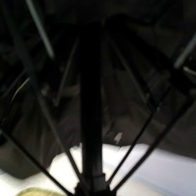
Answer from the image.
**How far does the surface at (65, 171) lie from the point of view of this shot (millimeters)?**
Roughly 666 millimeters from the viewpoint.

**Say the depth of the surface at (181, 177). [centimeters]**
Close to 50.1 centimeters.

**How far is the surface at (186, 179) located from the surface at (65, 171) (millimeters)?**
roughly 378 millimeters

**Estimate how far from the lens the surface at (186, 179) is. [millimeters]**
About 491 millimeters.

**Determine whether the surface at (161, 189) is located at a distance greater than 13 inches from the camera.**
Yes

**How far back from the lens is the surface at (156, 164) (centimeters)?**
Around 55.3 centimeters.

